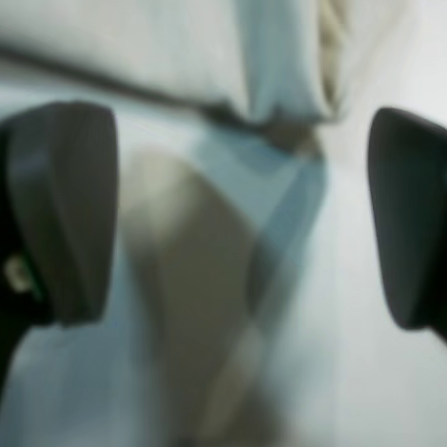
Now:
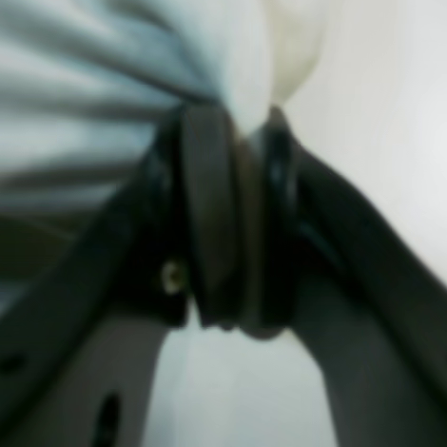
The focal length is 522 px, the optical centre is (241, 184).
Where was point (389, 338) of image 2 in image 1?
on the gripper
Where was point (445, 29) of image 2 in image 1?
out of view
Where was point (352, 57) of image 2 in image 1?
out of view
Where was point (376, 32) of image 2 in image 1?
out of view
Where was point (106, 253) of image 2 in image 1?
on the gripper
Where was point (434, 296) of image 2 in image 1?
on the gripper
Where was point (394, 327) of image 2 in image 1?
on the gripper
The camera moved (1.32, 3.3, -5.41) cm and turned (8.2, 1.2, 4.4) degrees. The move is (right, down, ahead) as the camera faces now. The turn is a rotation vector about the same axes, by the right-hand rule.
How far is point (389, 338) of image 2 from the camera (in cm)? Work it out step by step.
In image 1: it moves with the camera, so can't triangulate
Depth by eye ≈ 6.2 cm
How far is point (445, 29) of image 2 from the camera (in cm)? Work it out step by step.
In image 1: out of view, so can't triangulate
Depth by eye ≈ 19.6 cm
